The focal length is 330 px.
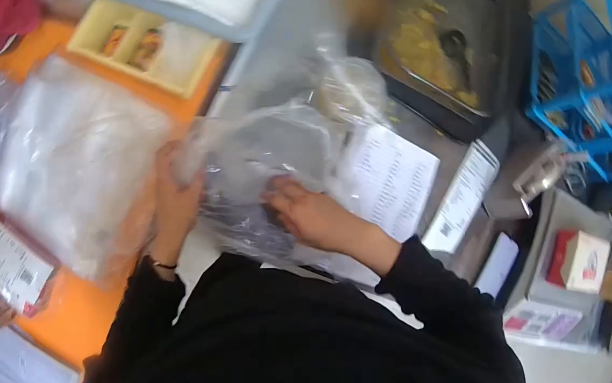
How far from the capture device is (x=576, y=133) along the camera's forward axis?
61.4 centimetres

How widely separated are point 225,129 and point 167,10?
0.693 feet

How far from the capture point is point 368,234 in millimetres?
374

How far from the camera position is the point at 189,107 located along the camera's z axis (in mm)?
471

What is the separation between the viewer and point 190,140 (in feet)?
1.343

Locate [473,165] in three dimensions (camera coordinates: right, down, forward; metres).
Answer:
(0.325, -0.042, 0.584)

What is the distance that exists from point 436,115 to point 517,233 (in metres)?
0.308

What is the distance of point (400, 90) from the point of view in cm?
54.7

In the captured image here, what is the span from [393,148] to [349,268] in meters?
0.208

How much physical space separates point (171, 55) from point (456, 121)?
50.0 cm

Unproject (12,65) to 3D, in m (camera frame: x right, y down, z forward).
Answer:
(-0.525, -0.213, 0.390)

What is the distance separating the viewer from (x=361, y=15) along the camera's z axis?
20.68 inches

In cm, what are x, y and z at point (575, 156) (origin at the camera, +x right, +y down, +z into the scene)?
(65.5, -5.8, 60.2)

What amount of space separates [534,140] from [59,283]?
1012 millimetres

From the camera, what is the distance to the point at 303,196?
40.2 cm

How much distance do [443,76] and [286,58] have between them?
29.3 centimetres

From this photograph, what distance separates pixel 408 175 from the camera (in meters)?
0.545

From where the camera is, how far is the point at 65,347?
0.424m
